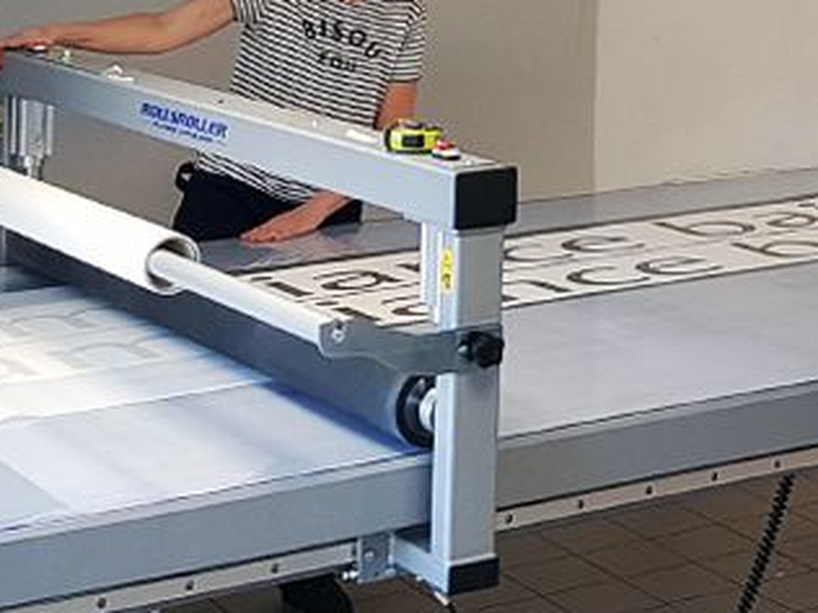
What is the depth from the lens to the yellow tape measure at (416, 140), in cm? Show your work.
Edges: (383, 138), (442, 138)
True span across the view: about 7.3 cm
Apparent span = 442 - 383 = 59 px
Focal length: about 2450 px
Depth = focal length * true span / apparent span = 2450 * 7.3 / 59 = 303.1 cm
